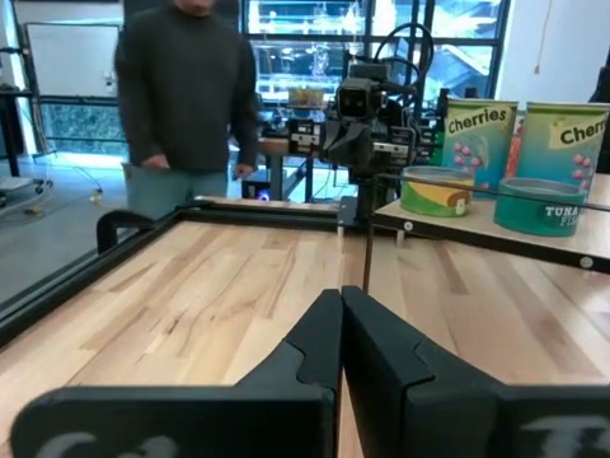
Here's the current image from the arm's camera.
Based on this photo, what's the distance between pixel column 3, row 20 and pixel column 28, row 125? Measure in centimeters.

99.4 cm

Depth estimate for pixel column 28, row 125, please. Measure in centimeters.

434.3 cm

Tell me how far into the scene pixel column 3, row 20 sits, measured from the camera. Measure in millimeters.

3900 mm

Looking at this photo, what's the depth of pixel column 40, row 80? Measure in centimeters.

430.7 cm

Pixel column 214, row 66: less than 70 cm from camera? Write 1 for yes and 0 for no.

0

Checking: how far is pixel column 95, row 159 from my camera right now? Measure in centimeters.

457.7 cm

